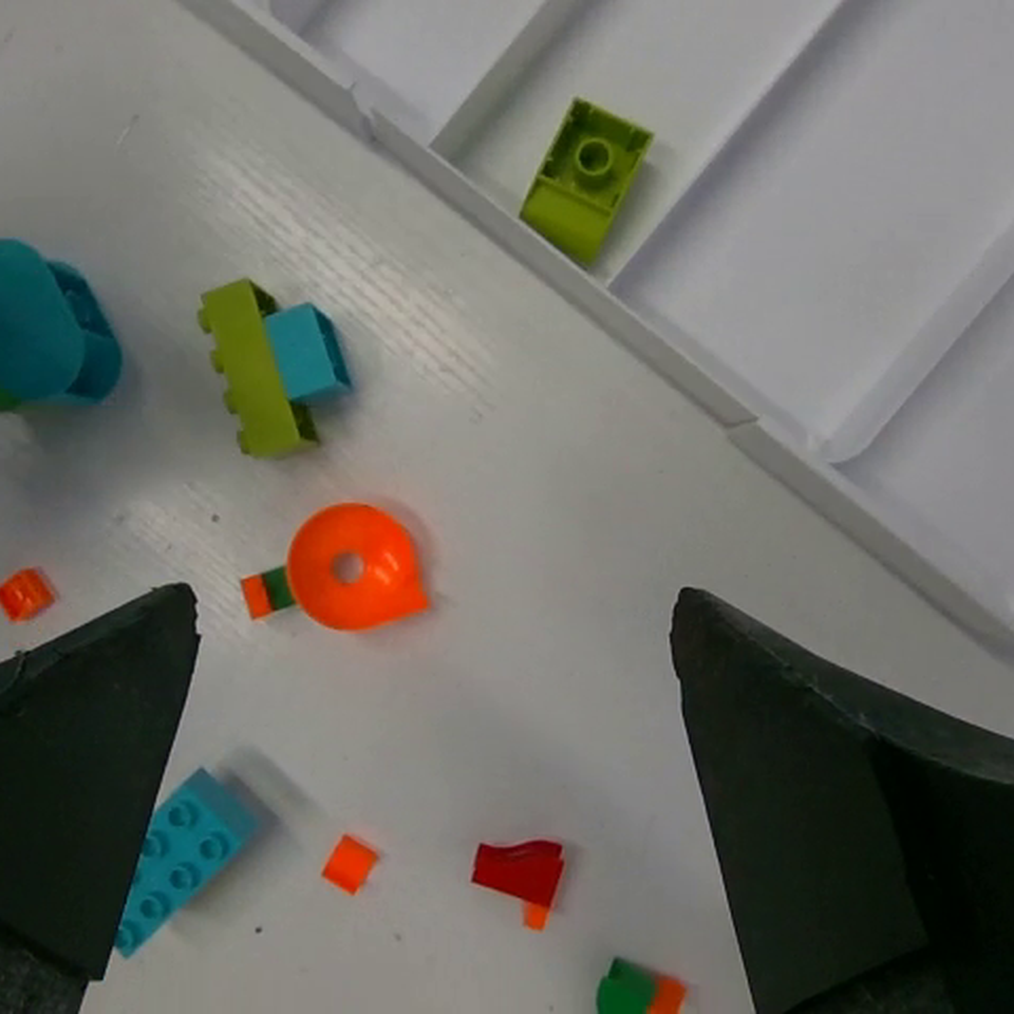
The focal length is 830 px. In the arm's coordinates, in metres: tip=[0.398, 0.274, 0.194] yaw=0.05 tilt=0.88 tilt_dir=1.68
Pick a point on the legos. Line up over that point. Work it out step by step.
Legos: pixel (355, 567)
Going straight down, the gripper lands at: (487, 552)
Error right in the picture ≈ -0.049 m
Error up in the picture ≈ -0.006 m
Picture right, in the arm's axes = (cos(yaw), sin(yaw)) = (cos(0.05), sin(0.05)) = (0.999, 0.050)
Picture up, in the arm's axes = (-sin(yaw), cos(yaw)) = (-0.050, 0.999)
Move = error right · picture right + error up · picture up = -0.049 · (0.999, 0.050) + (-0.006) · (-0.050, 0.999) = (-0.049, -0.008) m
New position = tip + move = (0.398, 0.274) + (-0.049, -0.008) = (0.349, 0.266) m
Distance to move = √((-0.049)² + (-0.008)²) = 0.050 m
Lined up already (within 0.02 m)? 0.050 ≥ 0.02, so no
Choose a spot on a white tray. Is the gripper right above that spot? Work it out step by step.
White tray: pixel (951, 317)
Going straight down, the gripper lands at: (487, 552)
Error right in the picture ≈ 0.173 m
Error up in the picture ≈ 0.088 m
Picture right, in the arm's axes = (cos(yaw), sin(yaw)) = (cos(0.05), sin(0.05)) = (0.999, 0.050)
Picture up, in the arm's axes = (-sin(yaw), cos(yaw)) = (-0.050, 0.999)
Move = error right · picture right + error up · picture up = 0.173 · (0.999, 0.050) + 0.088 · (-0.050, 0.999) = (0.168, 0.097) m
New position = tip + move = (0.398, 0.274) + (0.168, 0.097) = (0.566, 0.371) m
Distance to move = √(0.168² + 0.097²) = 0.194 m
Lined up (within 0.02 m)? 0.194 ≥ 0.02, so no
